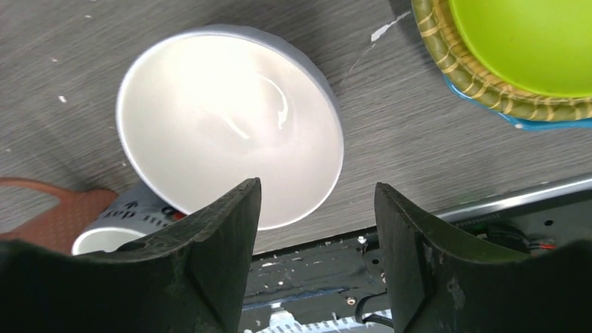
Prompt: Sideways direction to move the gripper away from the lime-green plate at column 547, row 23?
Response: left

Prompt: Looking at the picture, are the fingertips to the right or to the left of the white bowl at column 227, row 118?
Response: right

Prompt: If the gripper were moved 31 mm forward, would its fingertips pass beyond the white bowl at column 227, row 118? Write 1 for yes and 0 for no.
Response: 0

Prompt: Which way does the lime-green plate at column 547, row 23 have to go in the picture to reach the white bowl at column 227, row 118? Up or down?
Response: down

